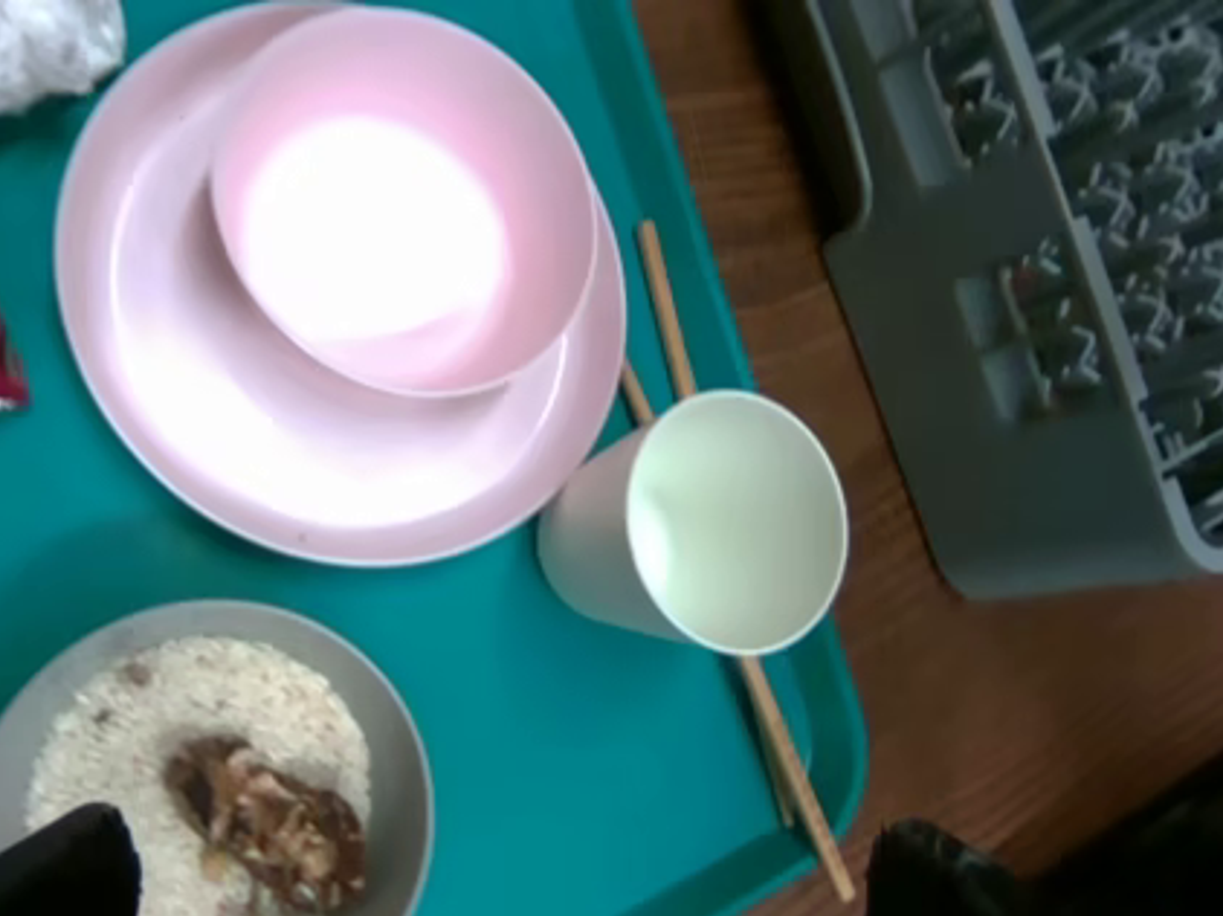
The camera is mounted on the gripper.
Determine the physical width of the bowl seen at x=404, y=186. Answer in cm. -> That'd be about 12.3 cm.
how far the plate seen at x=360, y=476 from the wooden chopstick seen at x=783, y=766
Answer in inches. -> I get 7.5 in.
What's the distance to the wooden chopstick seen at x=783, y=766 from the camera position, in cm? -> Maybe 35.4 cm.
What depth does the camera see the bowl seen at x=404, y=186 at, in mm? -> Roughly 325 mm from the viewpoint.
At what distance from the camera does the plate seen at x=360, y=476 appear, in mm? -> Maybe 311 mm.
